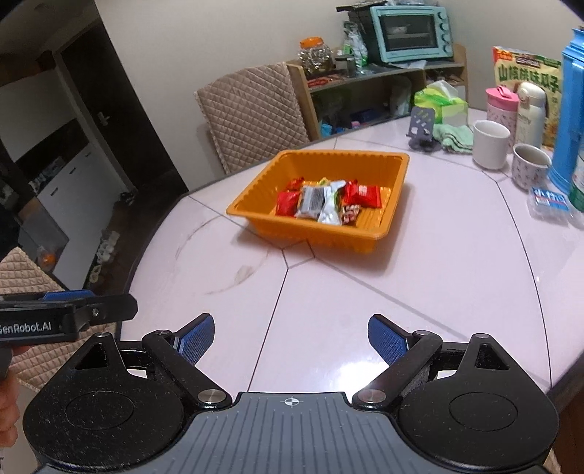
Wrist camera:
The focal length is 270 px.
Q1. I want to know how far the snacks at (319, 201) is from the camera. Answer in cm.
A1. 48.3

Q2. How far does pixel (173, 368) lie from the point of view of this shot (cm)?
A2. 6.7

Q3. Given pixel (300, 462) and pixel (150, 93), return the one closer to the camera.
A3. pixel (300, 462)

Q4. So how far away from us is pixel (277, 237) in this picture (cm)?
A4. 48.4

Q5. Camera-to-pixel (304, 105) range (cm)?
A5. 107.3

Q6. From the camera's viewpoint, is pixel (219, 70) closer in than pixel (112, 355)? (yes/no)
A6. no

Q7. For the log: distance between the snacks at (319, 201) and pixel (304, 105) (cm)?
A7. 80.9

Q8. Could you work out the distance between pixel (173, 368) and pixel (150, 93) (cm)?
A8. 152.2

